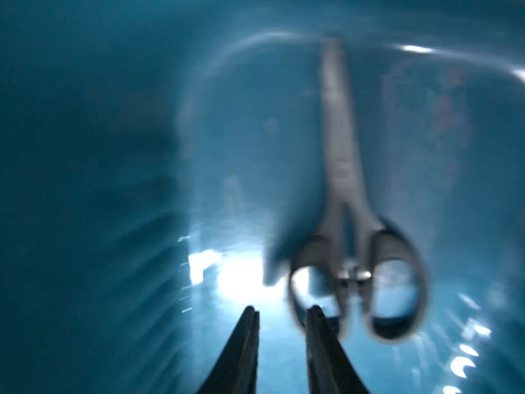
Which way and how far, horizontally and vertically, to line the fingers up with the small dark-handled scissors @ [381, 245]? 4.4 centimetres to the right, 3.1 centimetres up
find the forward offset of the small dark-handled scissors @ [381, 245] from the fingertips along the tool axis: 0.9 centimetres
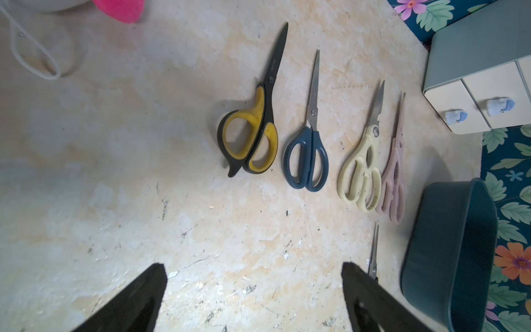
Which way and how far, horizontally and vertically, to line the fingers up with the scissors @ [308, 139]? 6.1 centimetres to the right, 1.7 centimetres up
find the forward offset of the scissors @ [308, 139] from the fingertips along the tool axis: 14.8 centimetres
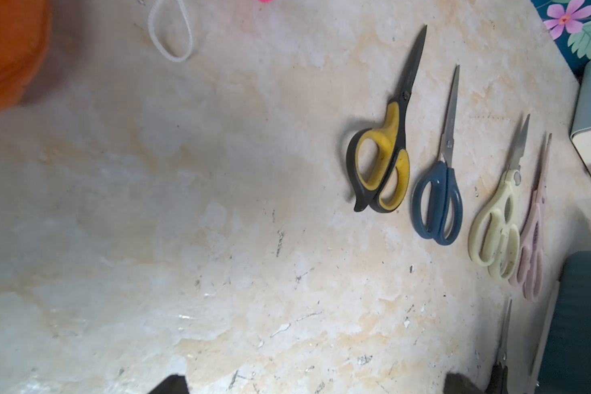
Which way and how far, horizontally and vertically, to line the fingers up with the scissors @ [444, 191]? 11.4 centimetres to the right, 0.9 centimetres up
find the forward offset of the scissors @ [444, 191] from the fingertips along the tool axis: 17.7 centimetres
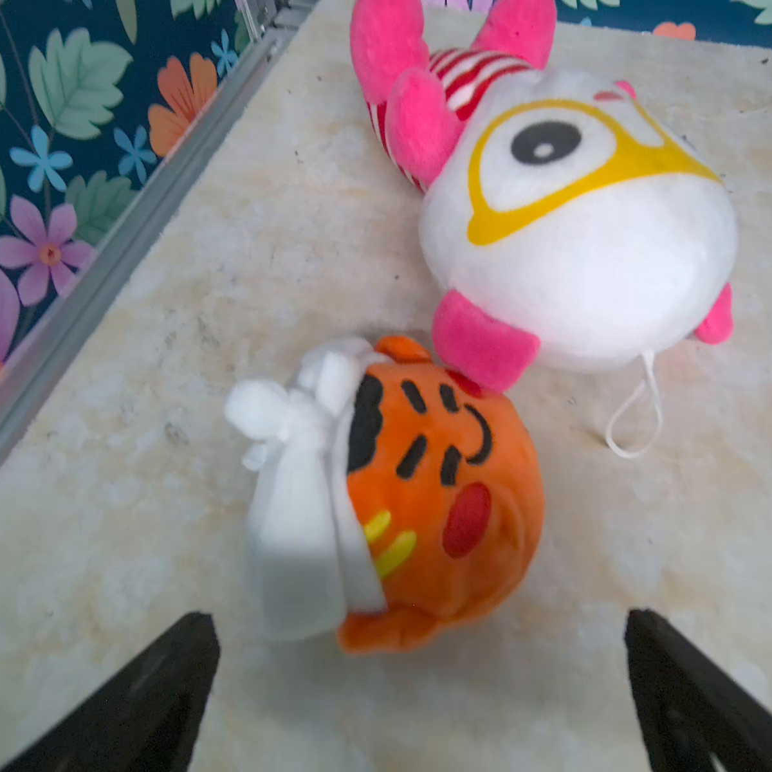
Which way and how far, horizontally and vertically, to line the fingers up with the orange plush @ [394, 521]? 0.9 centimetres to the left, 0.6 centimetres up
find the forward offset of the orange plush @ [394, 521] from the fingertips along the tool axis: 2.6 centimetres
